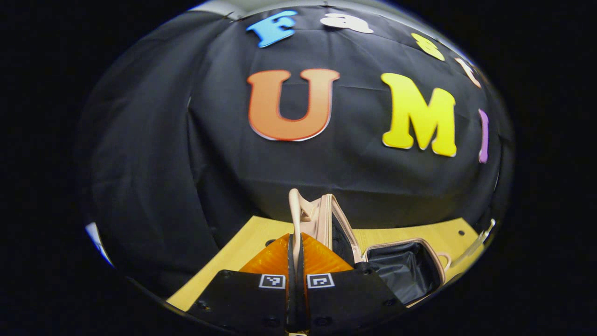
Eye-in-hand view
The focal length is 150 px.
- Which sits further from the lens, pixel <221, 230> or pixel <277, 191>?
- pixel <221, 230>
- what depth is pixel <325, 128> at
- 38.9 centimeters
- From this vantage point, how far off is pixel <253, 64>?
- 37.0 centimeters
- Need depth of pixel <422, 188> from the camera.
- 36.1 centimeters
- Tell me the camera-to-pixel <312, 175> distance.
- 42.2 centimeters
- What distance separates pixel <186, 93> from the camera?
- 34.0 centimeters
